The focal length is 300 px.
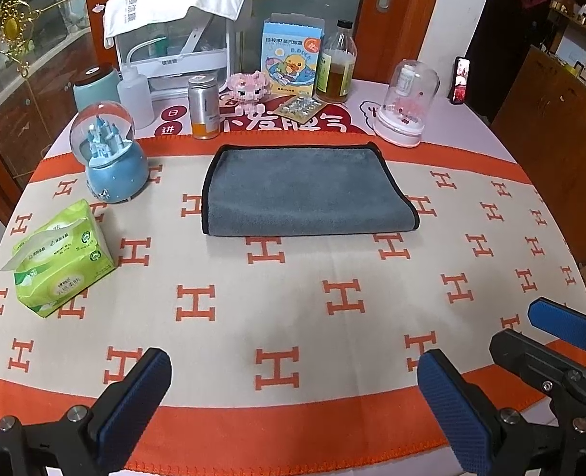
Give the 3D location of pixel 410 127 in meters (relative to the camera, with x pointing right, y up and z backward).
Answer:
(0.231, 0.224, -0.528)

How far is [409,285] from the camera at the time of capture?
367 mm

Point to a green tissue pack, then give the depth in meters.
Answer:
[58,260], 0.268 meters

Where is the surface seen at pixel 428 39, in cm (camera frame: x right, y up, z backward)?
(38.2, 58.1, -63.9)

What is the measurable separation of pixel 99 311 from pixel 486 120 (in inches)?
129.00

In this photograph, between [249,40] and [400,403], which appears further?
[249,40]

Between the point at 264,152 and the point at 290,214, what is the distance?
0.490ft

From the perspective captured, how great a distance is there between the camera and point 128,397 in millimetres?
72

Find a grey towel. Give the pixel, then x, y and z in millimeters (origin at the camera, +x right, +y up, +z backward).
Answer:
(307,193), at (22, 66, -429)

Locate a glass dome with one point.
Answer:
(408, 104)

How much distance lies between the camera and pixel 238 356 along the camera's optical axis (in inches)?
11.56

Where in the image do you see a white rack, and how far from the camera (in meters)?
(183, 35), 0.483 meters

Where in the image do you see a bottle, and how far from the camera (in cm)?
[337,71], 55.7 cm

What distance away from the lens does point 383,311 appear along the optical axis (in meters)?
0.342

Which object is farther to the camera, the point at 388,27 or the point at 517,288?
the point at 388,27

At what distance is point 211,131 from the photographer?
1.616 feet

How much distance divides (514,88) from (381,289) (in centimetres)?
237.7

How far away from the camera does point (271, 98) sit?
619 millimetres

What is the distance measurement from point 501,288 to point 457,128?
47.9 centimetres

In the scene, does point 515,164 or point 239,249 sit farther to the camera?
point 515,164

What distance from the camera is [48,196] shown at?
0.401 m

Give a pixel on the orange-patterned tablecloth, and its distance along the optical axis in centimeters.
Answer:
(293, 308), 33.4 centimeters

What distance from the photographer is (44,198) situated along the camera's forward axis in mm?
398
